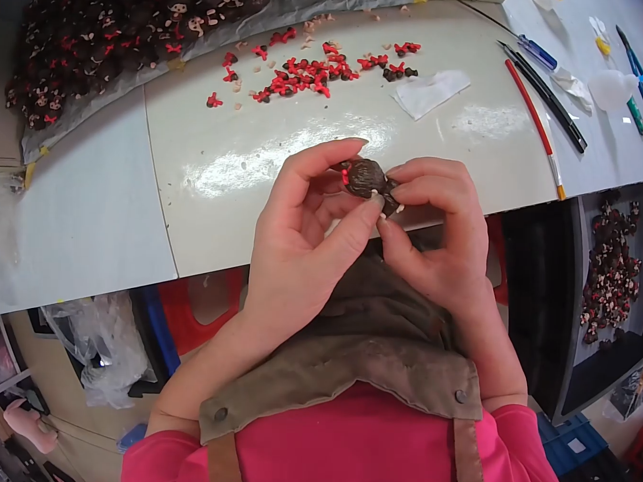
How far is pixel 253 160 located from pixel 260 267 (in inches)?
4.21

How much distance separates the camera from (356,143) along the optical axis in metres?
0.170

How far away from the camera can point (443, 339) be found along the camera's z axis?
37.5 cm

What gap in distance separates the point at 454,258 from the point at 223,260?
0.192 meters

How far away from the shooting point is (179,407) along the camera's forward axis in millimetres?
235

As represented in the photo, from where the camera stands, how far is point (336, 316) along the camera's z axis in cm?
33.4

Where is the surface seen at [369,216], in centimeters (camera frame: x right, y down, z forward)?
(2.9, -1.5, 17.9)

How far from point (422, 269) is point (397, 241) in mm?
28

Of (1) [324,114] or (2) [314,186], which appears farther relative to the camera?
(1) [324,114]

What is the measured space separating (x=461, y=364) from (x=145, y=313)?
56.4 cm

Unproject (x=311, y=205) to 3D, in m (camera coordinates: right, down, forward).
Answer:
(-0.007, -0.026, 0.215)

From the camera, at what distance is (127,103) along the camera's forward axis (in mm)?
239

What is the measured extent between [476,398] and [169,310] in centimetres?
63.3

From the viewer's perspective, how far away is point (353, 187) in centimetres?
17.5

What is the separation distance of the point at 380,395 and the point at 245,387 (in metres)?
0.105

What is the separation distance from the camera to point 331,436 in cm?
16.7

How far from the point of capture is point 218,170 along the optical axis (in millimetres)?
244

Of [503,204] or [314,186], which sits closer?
[314,186]

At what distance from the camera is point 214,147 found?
0.243 metres

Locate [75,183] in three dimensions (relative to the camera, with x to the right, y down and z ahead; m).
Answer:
(-0.287, -0.073, 0.251)
